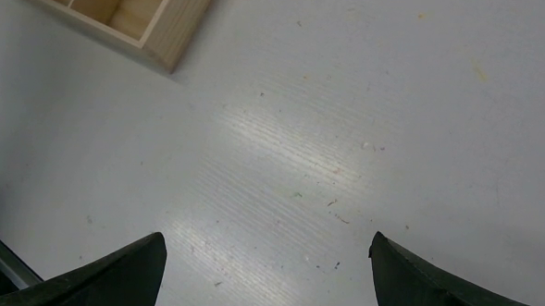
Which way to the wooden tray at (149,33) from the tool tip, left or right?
Left for the wooden tray at (149,33).
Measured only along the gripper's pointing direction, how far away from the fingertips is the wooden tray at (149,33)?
Around 245 mm to go.
